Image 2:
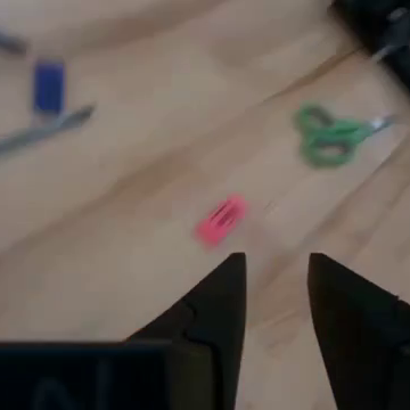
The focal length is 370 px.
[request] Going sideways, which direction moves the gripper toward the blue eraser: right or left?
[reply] Left
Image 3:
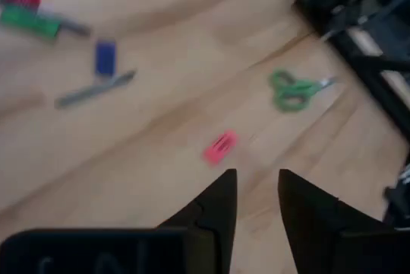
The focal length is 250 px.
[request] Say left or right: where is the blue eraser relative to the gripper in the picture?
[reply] Left
